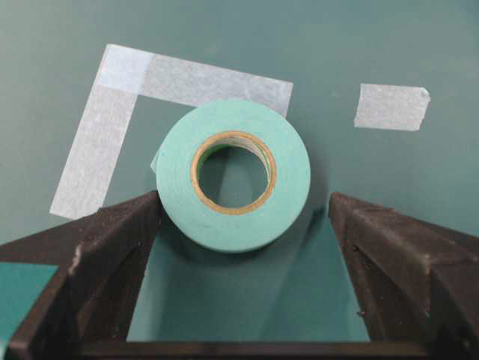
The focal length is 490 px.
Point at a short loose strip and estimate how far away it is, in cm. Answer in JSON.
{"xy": [392, 106], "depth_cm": 18.6}
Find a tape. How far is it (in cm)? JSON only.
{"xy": [233, 174], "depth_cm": 18.0}
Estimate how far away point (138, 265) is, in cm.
13.9
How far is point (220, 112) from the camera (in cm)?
17.2
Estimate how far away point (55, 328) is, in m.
0.09
